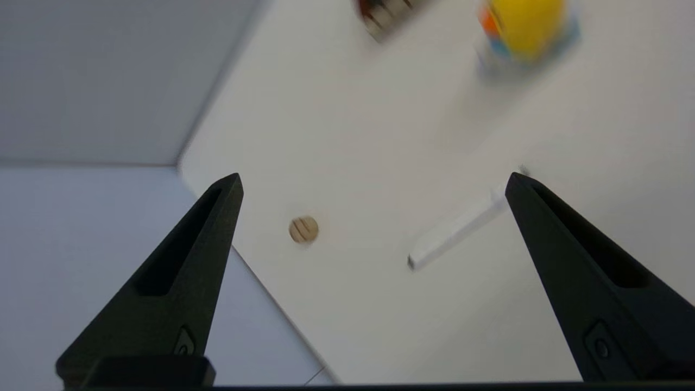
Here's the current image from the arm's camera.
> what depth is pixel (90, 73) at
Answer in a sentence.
Looking through the camera, pixel (90, 73) is about 16.7 inches away.
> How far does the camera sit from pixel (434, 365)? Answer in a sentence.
In camera coordinates, pixel (434, 365) has a depth of 15.7 inches.
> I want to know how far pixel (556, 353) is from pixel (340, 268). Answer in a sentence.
The real-world distance between pixel (556, 353) and pixel (340, 268) is approximately 9.9 inches.
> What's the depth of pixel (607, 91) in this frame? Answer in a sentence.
Along the camera's viewing axis, pixel (607, 91) is 12.2 inches out.
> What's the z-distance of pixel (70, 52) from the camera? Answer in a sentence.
From the look of it, pixel (70, 52) is 15.6 inches from the camera.
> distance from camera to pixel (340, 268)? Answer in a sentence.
Along the camera's viewing axis, pixel (340, 268) is 18.0 inches out.
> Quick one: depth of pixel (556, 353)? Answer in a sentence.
The camera's distance to pixel (556, 353) comes out to 13.3 inches.
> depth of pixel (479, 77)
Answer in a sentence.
The depth of pixel (479, 77) is 14.3 inches.
